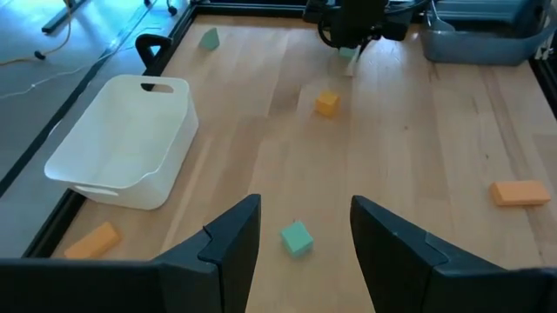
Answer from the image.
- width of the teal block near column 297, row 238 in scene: 3.2cm
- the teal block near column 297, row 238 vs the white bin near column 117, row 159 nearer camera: the teal block
